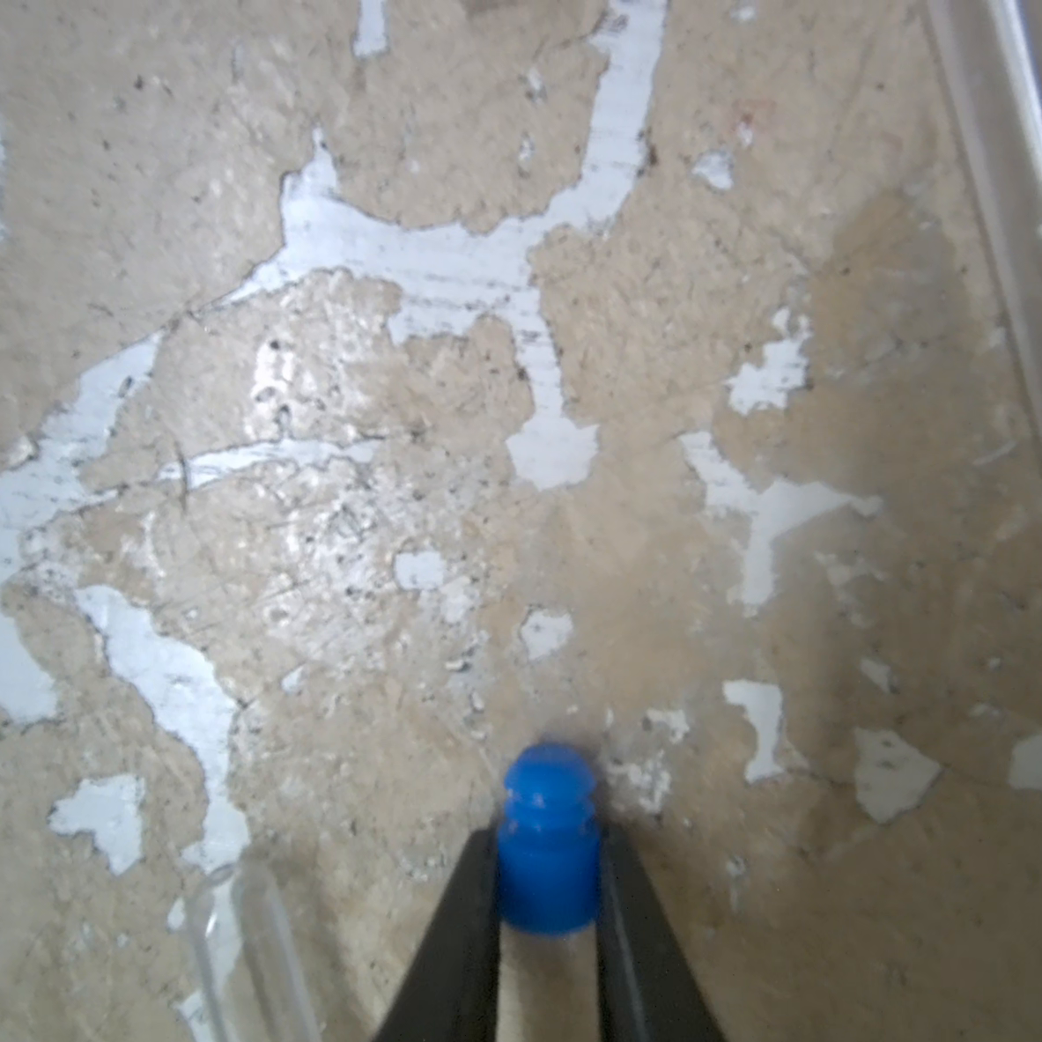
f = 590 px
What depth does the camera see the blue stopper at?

85 mm

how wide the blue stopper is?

15 mm

